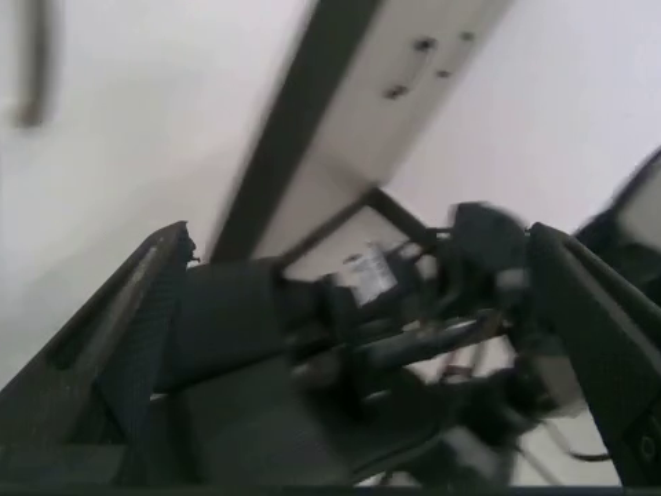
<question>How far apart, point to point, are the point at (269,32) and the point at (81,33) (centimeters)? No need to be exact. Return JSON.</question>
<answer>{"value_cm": 18}</answer>
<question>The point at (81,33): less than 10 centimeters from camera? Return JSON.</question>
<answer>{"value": false}</answer>
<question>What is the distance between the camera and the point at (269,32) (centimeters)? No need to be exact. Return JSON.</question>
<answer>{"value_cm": 42}</answer>
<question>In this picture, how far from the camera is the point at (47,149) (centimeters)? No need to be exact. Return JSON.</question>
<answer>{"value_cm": 29}</answer>
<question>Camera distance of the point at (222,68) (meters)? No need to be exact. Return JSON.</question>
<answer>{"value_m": 0.42}</answer>
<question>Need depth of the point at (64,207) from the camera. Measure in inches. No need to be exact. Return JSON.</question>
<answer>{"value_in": 13}</answer>
